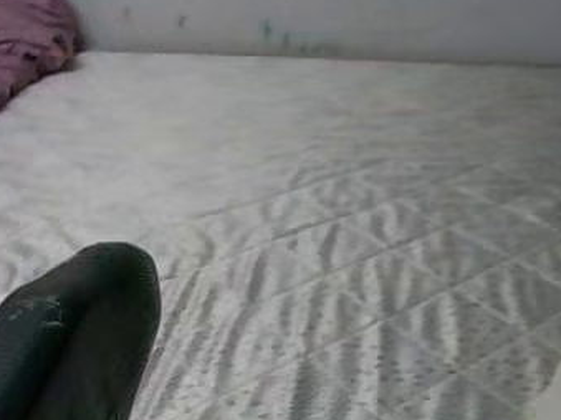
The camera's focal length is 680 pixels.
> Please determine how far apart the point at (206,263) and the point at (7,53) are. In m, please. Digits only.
0.78
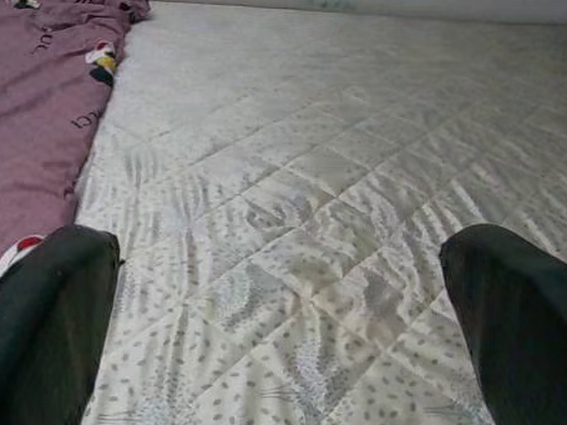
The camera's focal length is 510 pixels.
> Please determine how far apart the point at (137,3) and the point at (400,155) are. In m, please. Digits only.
0.67
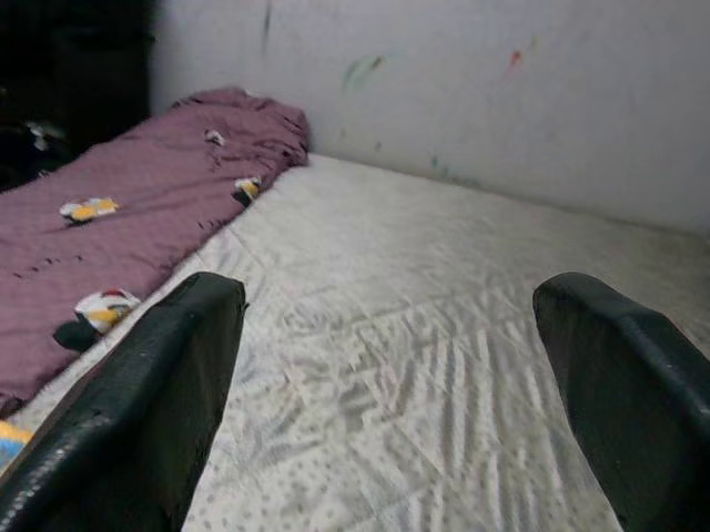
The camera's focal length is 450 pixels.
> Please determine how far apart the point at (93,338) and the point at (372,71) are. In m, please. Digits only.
1.05
